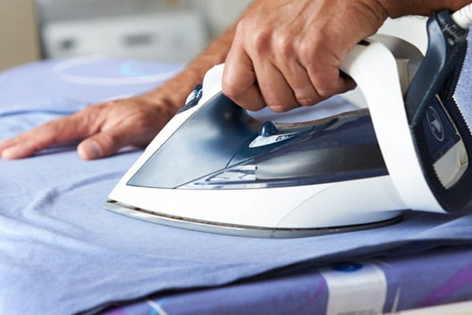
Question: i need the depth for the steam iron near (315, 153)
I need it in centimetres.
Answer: It's 96.1 cm away.

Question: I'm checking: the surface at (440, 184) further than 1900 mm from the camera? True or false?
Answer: False

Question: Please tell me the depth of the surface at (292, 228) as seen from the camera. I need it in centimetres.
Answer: Approximately 95.0 cm.

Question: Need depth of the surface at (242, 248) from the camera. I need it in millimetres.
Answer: Close to 930 mm.

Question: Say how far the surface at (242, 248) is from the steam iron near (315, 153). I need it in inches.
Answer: I'd say 3.7 in.

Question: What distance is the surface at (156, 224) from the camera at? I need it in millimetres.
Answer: Roughly 996 mm from the viewpoint.

